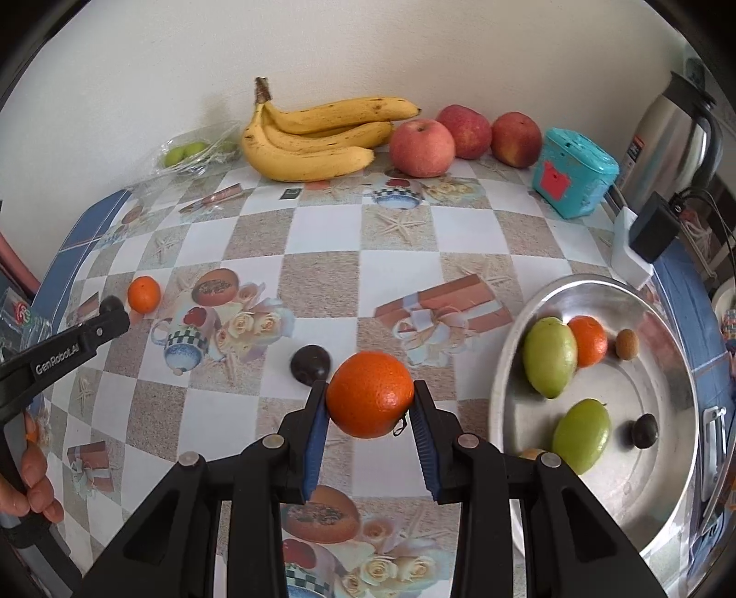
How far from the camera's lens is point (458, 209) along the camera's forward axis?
0.255 m

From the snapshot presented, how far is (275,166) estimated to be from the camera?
27.6cm

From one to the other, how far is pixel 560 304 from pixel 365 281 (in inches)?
6.06

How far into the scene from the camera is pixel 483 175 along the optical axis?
0.955ft

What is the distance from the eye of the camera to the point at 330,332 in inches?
7.92

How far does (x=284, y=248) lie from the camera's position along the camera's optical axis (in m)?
0.241

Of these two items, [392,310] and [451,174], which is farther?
[451,174]

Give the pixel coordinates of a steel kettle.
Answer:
(667, 134)

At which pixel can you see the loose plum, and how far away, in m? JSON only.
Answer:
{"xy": [311, 365], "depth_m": 0.170}

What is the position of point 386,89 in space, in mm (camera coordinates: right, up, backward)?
(28, 321, -305)

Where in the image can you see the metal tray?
(653, 497)

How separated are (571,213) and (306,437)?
0.336m

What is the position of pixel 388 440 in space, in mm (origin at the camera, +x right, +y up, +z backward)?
(14, -77, -163)

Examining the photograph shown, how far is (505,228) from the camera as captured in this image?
242 mm

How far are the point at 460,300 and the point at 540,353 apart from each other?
76 millimetres

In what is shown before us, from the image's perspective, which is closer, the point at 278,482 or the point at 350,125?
the point at 278,482

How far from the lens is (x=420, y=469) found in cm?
15.2

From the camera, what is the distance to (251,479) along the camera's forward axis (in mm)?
60

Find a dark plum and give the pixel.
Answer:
[644,430]

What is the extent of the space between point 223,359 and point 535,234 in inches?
12.01

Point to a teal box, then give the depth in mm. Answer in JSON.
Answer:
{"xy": [575, 173], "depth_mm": 203}

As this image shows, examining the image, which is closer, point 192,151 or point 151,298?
point 151,298
